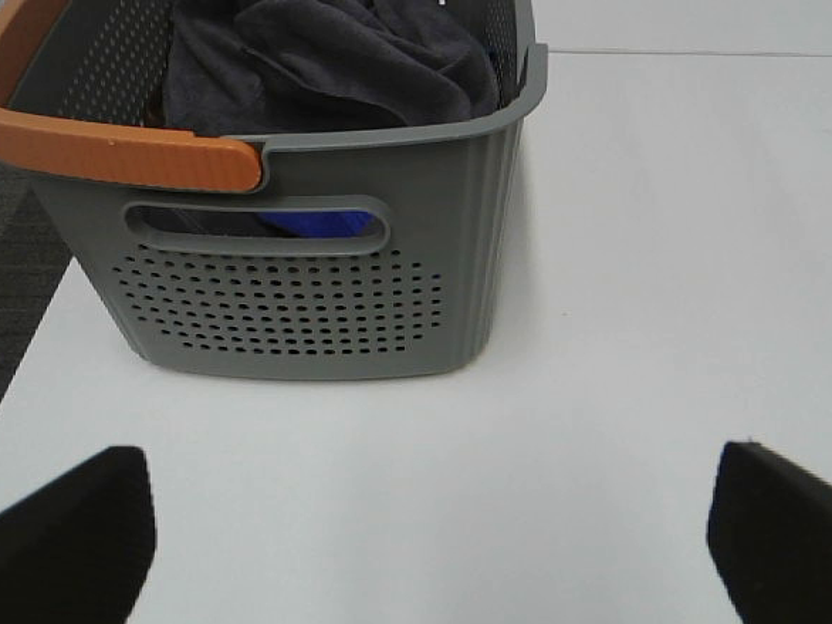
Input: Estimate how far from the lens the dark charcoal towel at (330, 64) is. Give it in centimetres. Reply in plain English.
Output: Maybe 50.4 cm.
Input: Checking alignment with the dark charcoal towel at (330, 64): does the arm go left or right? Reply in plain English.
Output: Left.
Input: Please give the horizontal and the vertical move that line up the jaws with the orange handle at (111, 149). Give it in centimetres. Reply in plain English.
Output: The move is 12.8 cm left and 3.1 cm up.
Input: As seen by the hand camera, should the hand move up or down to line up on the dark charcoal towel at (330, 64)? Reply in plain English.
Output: It has to go up to point at the dark charcoal towel at (330, 64).
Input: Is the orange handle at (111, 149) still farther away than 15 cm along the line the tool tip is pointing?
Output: Yep.
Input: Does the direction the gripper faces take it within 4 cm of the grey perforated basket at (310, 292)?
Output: Nope.
